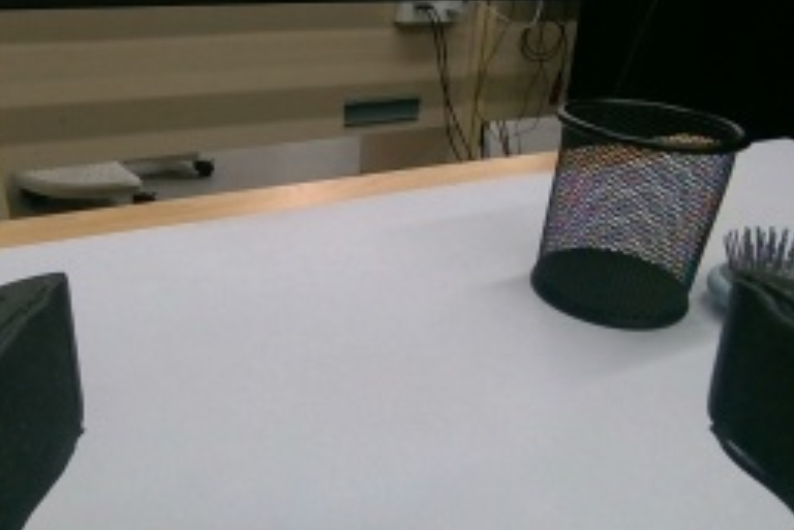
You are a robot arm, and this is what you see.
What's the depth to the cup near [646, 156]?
About 11.9in.
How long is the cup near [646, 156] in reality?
About 4.9in.
